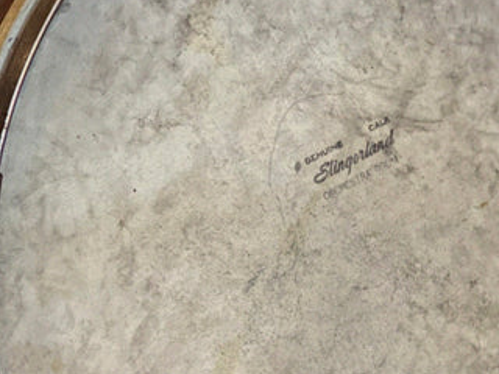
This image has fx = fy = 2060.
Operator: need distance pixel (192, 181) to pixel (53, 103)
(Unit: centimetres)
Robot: Estimated: 7.4 centimetres.
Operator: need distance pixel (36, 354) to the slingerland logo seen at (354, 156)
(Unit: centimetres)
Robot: Estimated: 18.4 centimetres.
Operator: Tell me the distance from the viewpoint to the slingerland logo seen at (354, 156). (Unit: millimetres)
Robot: The slingerland logo seen at (354, 156) sits about 961 millimetres away.
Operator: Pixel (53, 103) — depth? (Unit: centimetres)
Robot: 88.3 centimetres.
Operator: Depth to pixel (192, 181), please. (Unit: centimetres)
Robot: Maybe 91.6 centimetres.
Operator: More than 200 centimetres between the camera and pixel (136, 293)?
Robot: no
